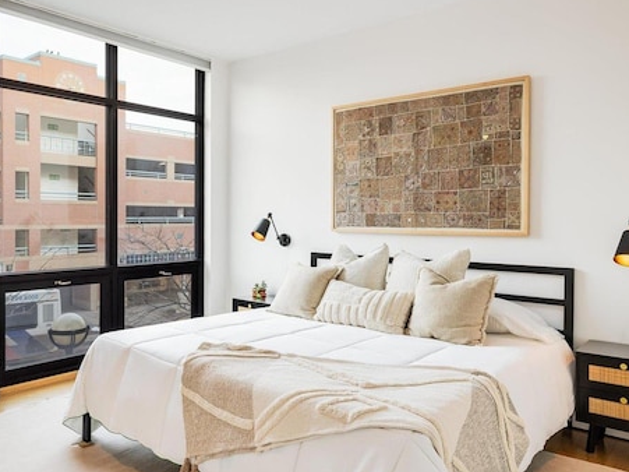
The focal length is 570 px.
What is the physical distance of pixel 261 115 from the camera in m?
4.88

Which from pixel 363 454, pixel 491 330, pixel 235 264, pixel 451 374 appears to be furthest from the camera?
pixel 235 264

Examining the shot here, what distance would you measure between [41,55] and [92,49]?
0.43 metres

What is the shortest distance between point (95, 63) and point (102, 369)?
8.48ft

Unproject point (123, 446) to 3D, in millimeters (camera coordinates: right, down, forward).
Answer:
(-990, 1088, 2843)

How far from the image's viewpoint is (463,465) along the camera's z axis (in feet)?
6.35

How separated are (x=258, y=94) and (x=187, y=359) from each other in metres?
3.04

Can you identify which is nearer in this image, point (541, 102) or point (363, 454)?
point (363, 454)

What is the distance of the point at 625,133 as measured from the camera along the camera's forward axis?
10.6ft

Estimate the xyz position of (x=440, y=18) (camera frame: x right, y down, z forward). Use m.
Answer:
(0.82, -1.42, 3.87)

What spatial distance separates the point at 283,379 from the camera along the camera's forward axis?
85.3 inches

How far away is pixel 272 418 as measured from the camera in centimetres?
200

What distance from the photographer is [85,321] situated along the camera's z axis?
4.28 metres

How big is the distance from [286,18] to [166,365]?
2626mm

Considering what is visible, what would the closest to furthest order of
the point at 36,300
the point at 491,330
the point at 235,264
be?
1. the point at 491,330
2. the point at 36,300
3. the point at 235,264

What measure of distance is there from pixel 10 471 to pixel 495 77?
346cm

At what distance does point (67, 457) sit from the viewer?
2.70 metres

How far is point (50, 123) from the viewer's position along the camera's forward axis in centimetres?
404

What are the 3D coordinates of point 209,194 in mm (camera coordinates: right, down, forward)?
(-929, -362, 5011)

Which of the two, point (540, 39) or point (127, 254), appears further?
point (127, 254)

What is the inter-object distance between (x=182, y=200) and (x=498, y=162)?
2680 mm

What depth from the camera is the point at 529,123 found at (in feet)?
11.5

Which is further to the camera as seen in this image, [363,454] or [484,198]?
[484,198]
